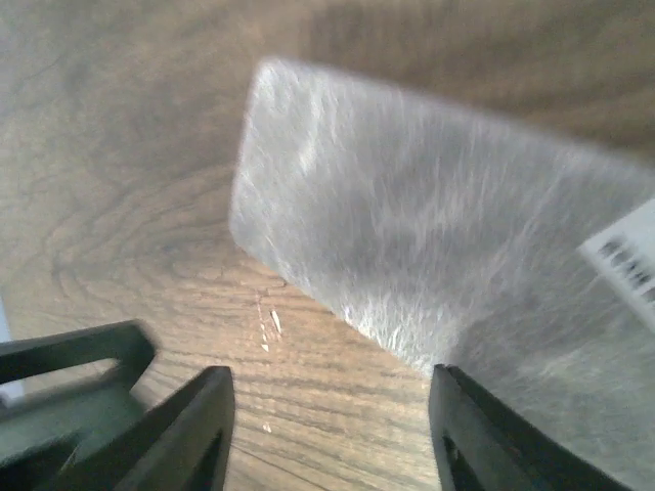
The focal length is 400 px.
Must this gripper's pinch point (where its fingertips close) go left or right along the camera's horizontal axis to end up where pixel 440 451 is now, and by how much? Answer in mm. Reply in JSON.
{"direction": "right", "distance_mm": 25}

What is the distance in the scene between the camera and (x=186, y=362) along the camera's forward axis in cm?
24.9

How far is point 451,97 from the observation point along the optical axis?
0.398 ft

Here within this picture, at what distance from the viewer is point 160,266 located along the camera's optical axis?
247 millimetres

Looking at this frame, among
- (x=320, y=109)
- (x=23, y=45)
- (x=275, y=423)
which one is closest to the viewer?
(x=320, y=109)

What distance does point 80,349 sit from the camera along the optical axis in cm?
13.4

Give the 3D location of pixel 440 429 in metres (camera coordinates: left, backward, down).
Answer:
(-0.027, -0.094, 0.044)

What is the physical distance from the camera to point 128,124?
0.240 metres

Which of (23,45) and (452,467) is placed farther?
(23,45)

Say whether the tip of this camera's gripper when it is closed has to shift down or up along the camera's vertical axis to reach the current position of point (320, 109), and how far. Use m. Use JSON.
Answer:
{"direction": "up", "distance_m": 0.070}

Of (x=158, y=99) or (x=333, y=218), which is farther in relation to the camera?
(x=158, y=99)

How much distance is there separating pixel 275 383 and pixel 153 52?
0.606ft

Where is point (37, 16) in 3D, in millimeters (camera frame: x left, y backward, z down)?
(211, -290, -167)

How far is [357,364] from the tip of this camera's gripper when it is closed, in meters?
0.071

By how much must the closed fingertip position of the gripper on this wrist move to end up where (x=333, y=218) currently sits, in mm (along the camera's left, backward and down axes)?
(-1, -14, -42)

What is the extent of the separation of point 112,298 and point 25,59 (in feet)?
0.682

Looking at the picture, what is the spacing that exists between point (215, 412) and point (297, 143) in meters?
0.073

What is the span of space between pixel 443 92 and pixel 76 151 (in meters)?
0.279

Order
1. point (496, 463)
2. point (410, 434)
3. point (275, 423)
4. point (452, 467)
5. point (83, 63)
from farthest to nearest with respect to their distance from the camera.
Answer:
point (83, 63)
point (275, 423)
point (410, 434)
point (452, 467)
point (496, 463)

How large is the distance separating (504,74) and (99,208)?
0.275 meters

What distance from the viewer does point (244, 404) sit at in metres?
0.219

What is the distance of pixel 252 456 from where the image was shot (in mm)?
224

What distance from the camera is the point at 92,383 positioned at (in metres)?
0.103

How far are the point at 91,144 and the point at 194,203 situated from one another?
121mm

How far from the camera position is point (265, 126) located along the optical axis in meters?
0.122

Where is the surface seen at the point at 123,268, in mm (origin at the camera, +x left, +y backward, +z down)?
(142, -279, 16)

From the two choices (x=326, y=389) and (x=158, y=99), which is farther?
(x=158, y=99)
